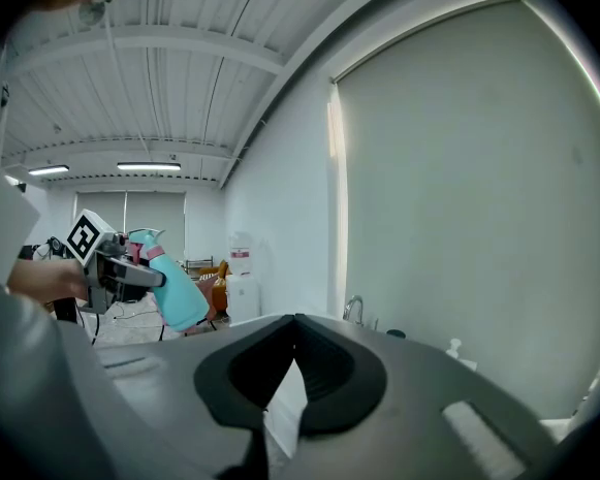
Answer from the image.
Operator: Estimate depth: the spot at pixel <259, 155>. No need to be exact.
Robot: Depth: 1.8 meters.
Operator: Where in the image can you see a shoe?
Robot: There isn't a shoe in this view.
